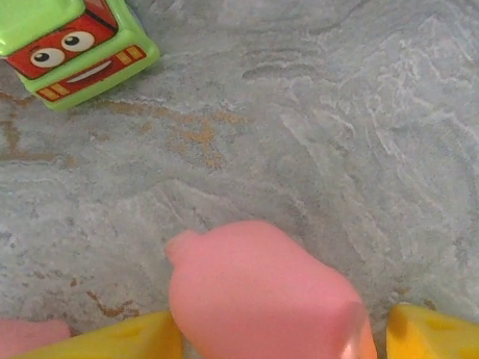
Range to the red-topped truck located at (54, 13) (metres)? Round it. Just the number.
0.08
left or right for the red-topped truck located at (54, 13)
left
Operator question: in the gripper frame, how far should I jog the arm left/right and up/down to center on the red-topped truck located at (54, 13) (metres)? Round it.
left 0.04 and up 0.07
